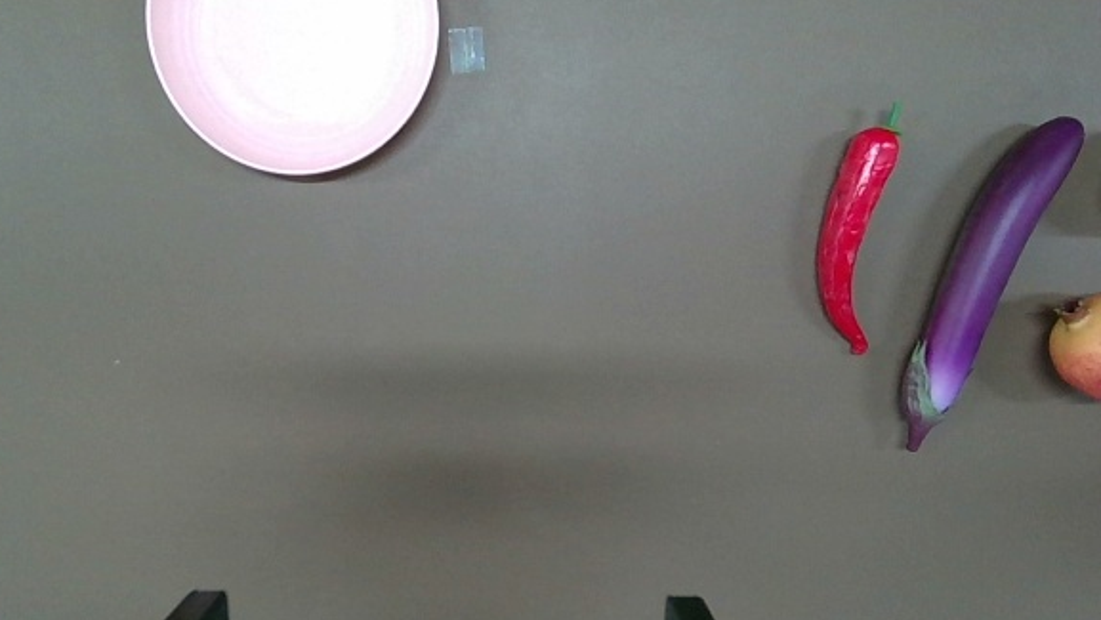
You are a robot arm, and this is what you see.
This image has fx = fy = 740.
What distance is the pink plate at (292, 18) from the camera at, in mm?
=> 503 mm
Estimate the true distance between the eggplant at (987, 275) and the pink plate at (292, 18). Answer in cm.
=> 50.5 cm
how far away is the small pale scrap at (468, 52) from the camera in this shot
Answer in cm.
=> 51.3 cm
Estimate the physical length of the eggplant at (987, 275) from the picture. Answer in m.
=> 0.222 m
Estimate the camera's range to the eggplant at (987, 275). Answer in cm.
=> 49.9 cm
